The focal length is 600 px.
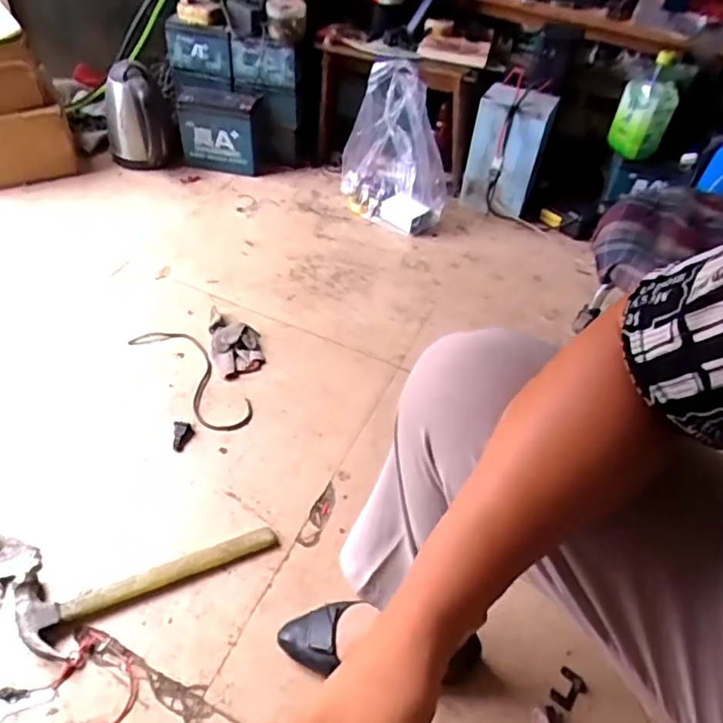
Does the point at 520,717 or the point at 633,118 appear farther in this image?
the point at 633,118

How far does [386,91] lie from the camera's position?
1.333 meters

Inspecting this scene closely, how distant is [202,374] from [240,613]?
41.6cm

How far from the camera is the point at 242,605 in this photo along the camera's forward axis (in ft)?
2.562

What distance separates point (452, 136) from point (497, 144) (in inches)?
4.81

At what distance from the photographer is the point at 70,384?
3.413 feet

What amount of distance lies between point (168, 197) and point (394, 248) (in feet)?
1.881

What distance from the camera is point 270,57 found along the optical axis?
1.396 metres

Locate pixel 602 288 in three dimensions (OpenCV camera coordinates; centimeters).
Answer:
(46.5, -14.1, 115.7)

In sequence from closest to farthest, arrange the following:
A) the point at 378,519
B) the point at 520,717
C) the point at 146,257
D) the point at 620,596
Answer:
the point at 620,596 → the point at 378,519 → the point at 520,717 → the point at 146,257

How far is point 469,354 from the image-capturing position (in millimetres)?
424

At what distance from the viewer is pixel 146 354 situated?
3.536ft

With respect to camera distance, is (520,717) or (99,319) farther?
(99,319)

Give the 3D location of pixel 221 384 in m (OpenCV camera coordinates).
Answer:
(-0.241, 0.039, 1.033)

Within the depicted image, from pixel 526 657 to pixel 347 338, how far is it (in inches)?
23.93

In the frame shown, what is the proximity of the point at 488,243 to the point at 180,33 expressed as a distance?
0.872 m

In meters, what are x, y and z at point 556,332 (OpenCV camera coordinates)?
(0.389, -0.058, 1.193)

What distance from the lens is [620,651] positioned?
416mm

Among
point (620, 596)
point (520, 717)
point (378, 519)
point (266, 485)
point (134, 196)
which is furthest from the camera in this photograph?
point (134, 196)

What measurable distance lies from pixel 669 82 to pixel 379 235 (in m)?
0.709

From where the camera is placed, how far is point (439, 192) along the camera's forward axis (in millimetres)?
1450

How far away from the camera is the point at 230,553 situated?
813mm
